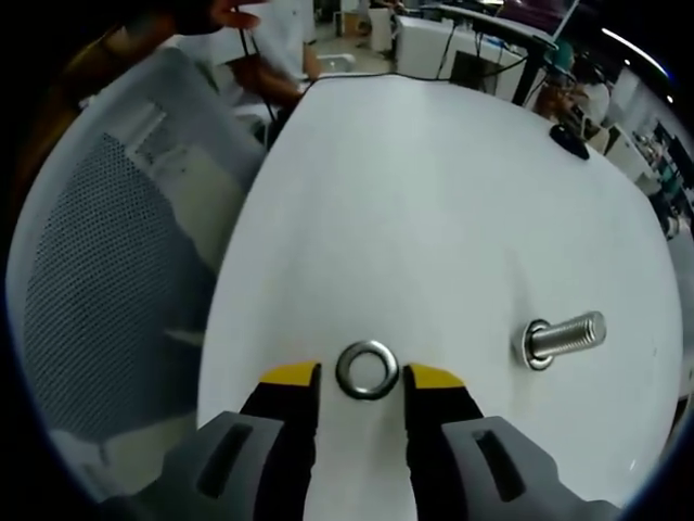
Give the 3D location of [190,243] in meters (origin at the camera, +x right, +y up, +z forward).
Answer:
(-0.130, 0.017, 0.148)

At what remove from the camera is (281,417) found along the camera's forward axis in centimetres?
6.4

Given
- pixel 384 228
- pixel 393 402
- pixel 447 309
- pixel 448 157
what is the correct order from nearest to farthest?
pixel 393 402 < pixel 447 309 < pixel 384 228 < pixel 448 157

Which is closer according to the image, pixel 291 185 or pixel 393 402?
pixel 393 402

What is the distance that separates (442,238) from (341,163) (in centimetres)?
10.7

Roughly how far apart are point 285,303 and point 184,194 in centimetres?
12.1

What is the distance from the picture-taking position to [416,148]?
19.7 cm

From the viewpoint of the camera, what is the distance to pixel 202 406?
10.6 cm

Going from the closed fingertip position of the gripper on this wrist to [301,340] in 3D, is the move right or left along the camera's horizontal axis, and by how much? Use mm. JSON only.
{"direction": "left", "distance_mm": 35}

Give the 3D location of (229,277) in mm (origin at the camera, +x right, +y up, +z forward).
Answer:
(-88, -8, 144)

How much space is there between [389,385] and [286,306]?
0.077 m

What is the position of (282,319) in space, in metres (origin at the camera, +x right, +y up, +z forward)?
(-0.044, -0.033, 0.132)

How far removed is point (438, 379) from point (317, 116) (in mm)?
274

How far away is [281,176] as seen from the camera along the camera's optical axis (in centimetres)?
18.2

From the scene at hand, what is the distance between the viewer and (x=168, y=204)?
0.126m

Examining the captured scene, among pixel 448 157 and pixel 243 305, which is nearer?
pixel 243 305

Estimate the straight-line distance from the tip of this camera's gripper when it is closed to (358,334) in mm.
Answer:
22

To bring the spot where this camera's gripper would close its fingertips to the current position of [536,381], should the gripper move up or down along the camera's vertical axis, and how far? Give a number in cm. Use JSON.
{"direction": "down", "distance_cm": 1.9}

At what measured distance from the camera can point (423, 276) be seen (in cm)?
14.2

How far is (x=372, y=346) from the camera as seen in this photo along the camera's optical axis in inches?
4.92

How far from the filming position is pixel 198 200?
15.3 centimetres

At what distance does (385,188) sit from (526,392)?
18.6 cm

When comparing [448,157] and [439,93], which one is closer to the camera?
[448,157]

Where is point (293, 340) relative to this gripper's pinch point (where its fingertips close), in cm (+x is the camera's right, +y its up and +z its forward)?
(-4.0, 1.8, 0.1)

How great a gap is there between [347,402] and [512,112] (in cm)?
46.6

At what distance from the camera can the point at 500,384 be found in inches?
4.35

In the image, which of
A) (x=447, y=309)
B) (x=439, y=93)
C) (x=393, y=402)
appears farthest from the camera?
(x=439, y=93)
